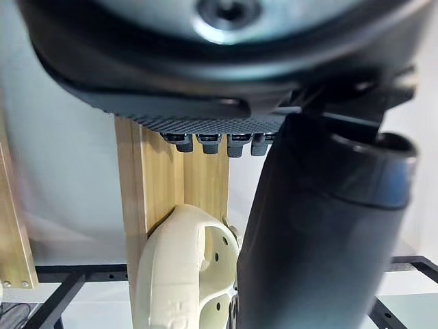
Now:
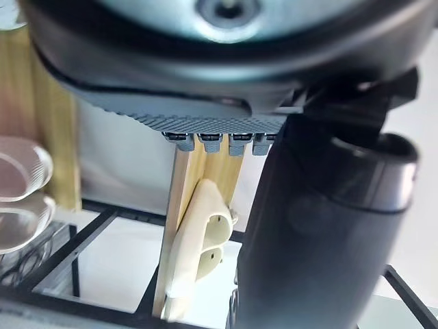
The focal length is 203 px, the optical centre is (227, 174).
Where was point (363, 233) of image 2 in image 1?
moved
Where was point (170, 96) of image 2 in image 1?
on the gripper
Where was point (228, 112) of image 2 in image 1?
moved
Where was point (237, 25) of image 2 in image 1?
moved
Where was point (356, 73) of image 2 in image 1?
on the gripper
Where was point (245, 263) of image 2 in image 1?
on the gripper
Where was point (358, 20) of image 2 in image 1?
on the gripper
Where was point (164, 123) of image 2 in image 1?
on the gripper
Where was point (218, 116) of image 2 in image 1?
moved
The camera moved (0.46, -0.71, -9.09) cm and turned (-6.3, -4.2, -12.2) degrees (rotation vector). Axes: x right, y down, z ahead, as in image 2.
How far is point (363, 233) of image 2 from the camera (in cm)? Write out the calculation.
Match in image 1: it moved, so can't triangulate
Depth ≈ 4.8 cm
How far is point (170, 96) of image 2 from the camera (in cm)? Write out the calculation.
Match in image 1: it moves with the camera, so can't triangulate
Depth ≈ 5.6 cm
